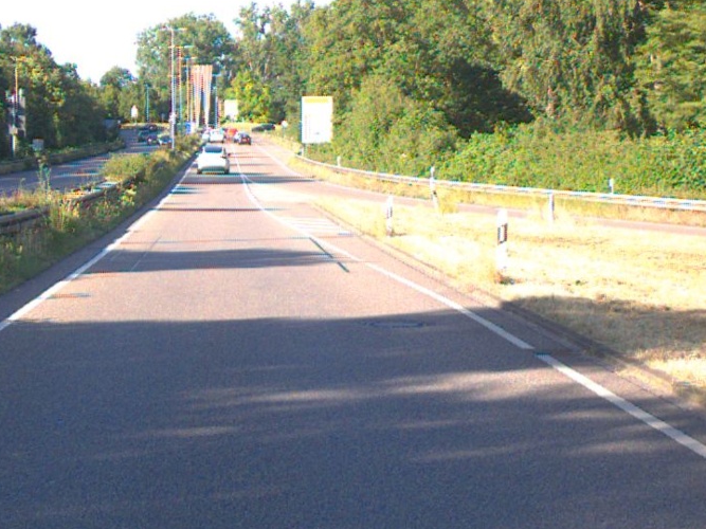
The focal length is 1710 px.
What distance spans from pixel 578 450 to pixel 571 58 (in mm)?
66521

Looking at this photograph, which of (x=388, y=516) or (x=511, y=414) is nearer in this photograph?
(x=388, y=516)

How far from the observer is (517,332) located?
1684 cm

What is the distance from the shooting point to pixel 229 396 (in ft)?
38.9

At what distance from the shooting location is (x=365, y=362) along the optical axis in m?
14.2

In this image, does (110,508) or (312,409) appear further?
(312,409)

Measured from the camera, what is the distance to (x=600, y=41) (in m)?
73.4

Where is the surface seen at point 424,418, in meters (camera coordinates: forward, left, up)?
(11.02, -0.45, -0.94)

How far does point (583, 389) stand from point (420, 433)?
8.53ft

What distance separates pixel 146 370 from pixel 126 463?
4.28m

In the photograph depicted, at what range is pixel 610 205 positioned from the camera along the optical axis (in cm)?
6003

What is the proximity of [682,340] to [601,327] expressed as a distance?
47.8 inches

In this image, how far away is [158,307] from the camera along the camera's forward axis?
1930 centimetres

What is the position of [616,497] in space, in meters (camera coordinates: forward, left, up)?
(8.41, -1.27, -1.07)

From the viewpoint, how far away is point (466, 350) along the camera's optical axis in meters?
15.2

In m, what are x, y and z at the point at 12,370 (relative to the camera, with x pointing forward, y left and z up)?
(13.13, 2.63, -0.78)

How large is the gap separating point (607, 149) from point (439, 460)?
5661cm

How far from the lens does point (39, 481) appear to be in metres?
8.48

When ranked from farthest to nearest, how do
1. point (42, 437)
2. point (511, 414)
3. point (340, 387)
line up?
point (340, 387) → point (511, 414) → point (42, 437)

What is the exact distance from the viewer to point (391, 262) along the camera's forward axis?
29052 mm

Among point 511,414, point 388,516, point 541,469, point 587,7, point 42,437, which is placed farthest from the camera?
point 587,7

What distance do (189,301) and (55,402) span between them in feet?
29.2

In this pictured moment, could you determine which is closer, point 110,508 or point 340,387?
point 110,508
